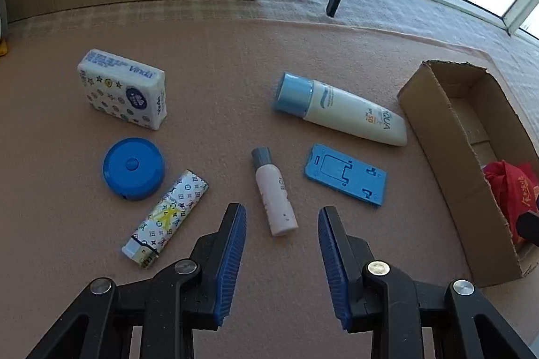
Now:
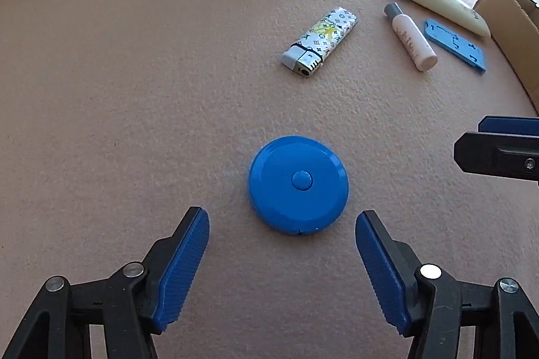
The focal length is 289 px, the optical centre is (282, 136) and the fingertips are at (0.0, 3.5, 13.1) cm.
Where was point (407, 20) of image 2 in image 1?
[270, 175]
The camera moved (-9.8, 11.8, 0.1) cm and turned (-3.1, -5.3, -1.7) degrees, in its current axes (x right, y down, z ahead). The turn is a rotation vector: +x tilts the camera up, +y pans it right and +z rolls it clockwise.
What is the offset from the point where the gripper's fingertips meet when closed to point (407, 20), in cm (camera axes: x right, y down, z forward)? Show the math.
Match in image 1: (270, 175)
Lens distortion: too large to triangulate
Estimated depth: about 21.7 cm
Right of the camera: about 10.8 cm
Down from the camera: about -9.9 cm
From the fingertips = (right, down, depth) - fingertips = (10.8, -9.9, 21.7) - (0.0, 3.5, 13.1) = (10.8, -13.4, 8.6) cm
Between the fingers? no
